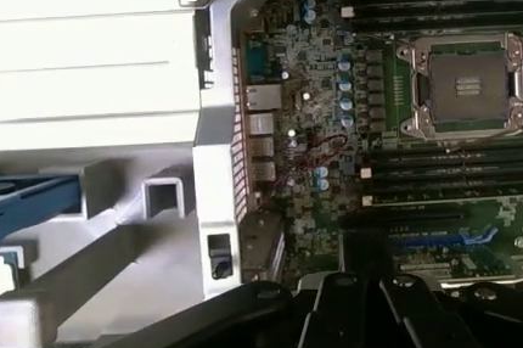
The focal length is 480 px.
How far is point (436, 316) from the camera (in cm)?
9.8
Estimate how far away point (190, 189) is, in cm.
35.5
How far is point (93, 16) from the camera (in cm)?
37.4
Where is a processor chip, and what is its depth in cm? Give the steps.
Pixel: (467, 83)
Edge pixels: (429, 88), (507, 85)
Size in the image = √((507 - 429)² + (88 - 85)²) = 78 px
Real size ≈ 5.8 cm
Distance = focal length × real size / size in the image = 480 × 5.8 / 78 = 35.7 cm
